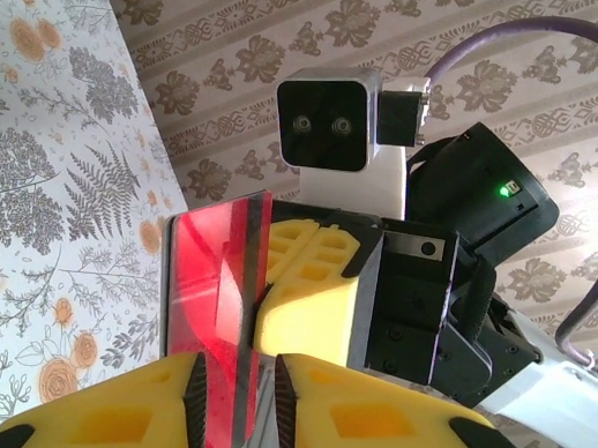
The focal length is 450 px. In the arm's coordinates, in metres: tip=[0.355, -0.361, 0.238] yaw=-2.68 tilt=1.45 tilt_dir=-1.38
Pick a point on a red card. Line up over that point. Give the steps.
Red card: at (211, 278)
Where the gripper would land: left of the image
Error right in the image ≈ -0.003 m
Error up in the image ≈ 0.026 m
Image right, in the arm's axes = (cos(yaw), sin(yaw)) = (cos(-2.68), sin(-2.68)) = (-0.895, -0.445)
Image up, in the arm's axes = (-sin(yaw), cos(yaw)) = (0.445, -0.895)
Move = error right · image right + error up · image up = -0.003 · (-0.895, -0.445) + 0.026 · (0.445, -0.895) = (0.014, -0.022) m
Goal = tip + move = (0.355, -0.361) + (0.014, -0.022) = (0.369, -0.383) m
Distance to move = √(0.014² + (-0.022)²) = 0.026 m
Already lined up (within 0.02 m)? 0.026 ≥ 0.02, so no
